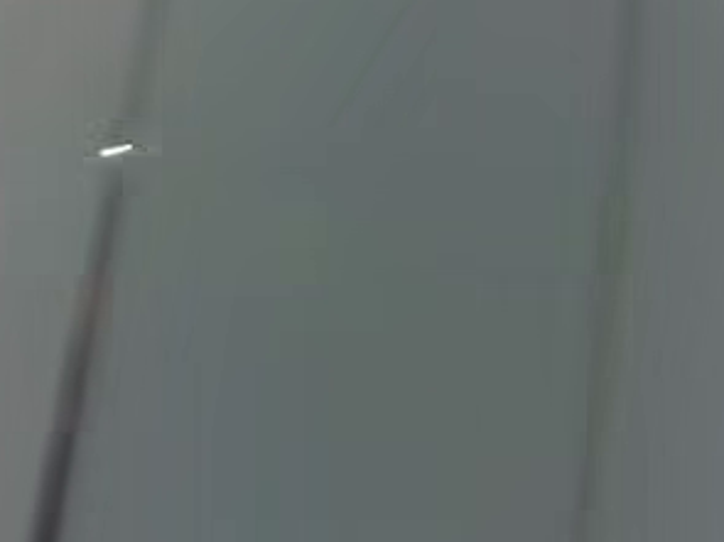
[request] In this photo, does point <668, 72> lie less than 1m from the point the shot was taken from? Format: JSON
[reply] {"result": true}
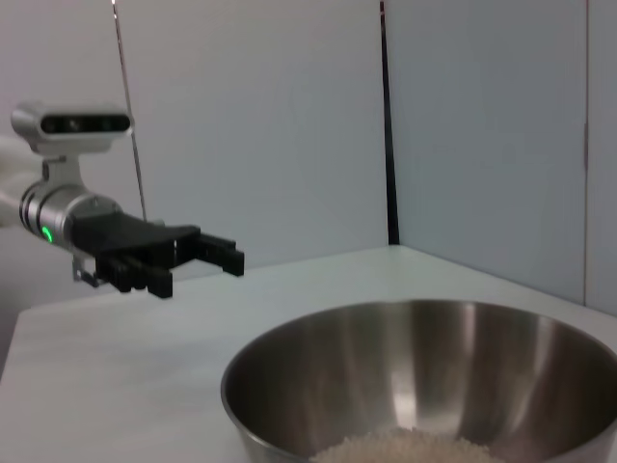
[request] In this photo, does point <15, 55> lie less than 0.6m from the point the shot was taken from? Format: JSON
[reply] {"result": false}
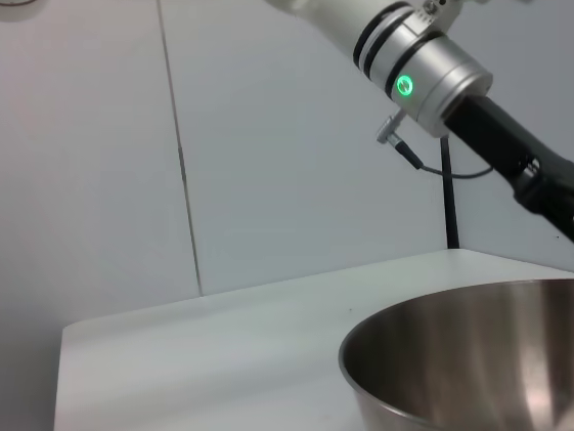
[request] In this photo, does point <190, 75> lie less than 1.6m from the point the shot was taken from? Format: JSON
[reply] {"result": true}
